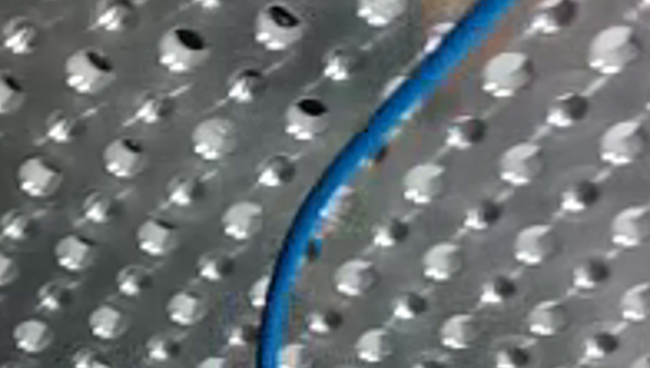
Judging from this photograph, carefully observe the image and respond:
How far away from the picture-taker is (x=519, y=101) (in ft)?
0.664

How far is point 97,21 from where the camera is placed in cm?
19.7

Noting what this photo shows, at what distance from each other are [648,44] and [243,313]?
10.3 centimetres

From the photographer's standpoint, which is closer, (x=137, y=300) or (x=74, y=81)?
(x=74, y=81)

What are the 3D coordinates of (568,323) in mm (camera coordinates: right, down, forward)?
(55, 32, 228)

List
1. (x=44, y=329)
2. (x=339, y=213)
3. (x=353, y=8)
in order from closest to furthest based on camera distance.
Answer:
(x=353, y=8) → (x=339, y=213) → (x=44, y=329)

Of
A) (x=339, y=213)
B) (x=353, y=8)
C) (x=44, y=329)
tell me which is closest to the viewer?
(x=353, y=8)

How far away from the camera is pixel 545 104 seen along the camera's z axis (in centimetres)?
20.3

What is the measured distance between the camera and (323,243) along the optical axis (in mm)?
220

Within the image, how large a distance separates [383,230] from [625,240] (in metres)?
0.051

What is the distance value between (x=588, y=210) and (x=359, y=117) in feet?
0.172

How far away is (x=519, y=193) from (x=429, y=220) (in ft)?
0.064

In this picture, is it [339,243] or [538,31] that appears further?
[339,243]

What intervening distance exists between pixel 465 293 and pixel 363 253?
25mm

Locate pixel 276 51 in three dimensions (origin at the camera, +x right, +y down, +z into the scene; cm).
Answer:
(-0.9, -2.6, 19.9)

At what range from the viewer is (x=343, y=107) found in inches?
8.05

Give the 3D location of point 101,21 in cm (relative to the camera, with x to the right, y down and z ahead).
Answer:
(-4.4, -3.1, 19.8)

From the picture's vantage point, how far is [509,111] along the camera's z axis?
0.667 ft

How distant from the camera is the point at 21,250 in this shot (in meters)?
0.224

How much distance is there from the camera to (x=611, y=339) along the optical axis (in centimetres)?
23.0

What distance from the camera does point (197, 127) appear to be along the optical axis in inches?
8.19

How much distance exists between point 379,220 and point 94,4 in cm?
7.3

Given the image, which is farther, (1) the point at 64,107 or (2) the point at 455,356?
(2) the point at 455,356
